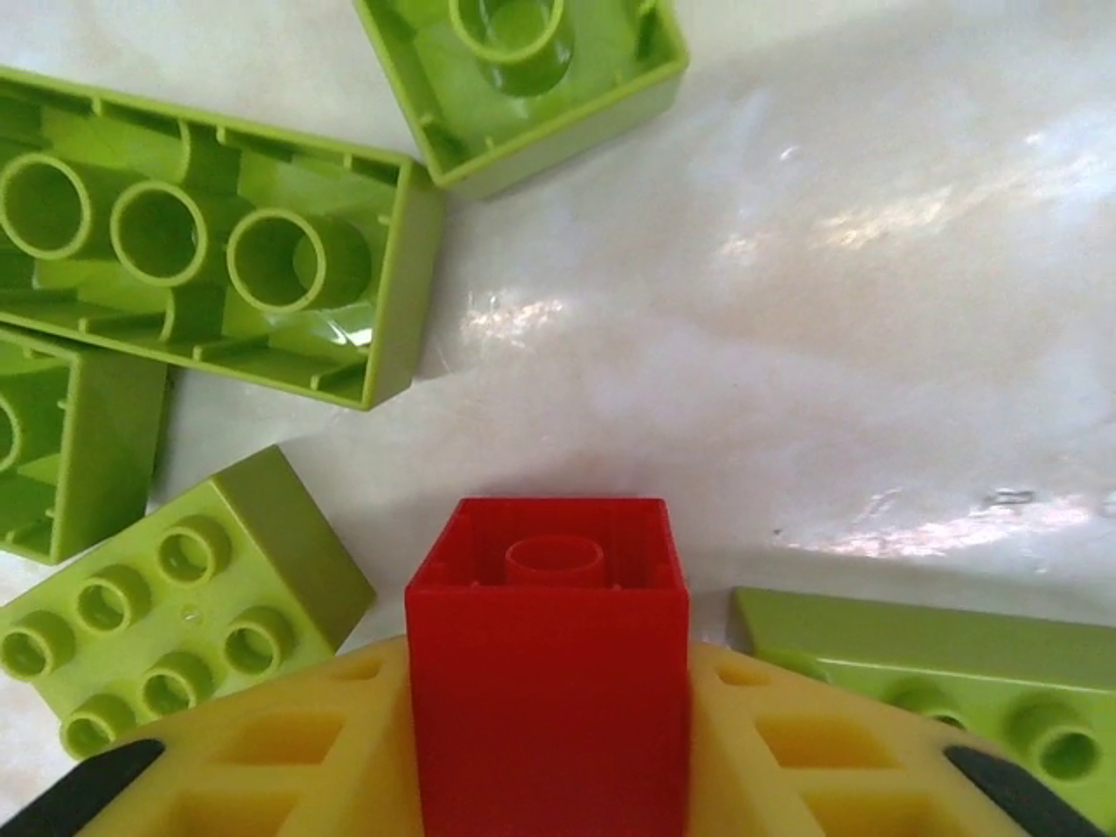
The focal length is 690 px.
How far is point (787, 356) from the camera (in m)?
0.103
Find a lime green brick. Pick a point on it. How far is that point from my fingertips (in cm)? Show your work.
Where the fingertips would meet: at (552, 674), depth: about 9.4 cm
Lime green brick: at (231, 592), depth: about 9.9 cm
Ahead = object depth - fingertip depth = 9.9 - 9.4 = 0.5 cm
Right of the fingertips: about -4.7 cm
Down from the fingertips: about -1.0 cm
Distance = sqrt(ahead^2 + right^2 + down^2) = sqrt(0.5^2 + (-4.7)^2 + (-1.0)^2) = 4.8 cm
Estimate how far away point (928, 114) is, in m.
0.094
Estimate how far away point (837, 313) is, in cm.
10.1
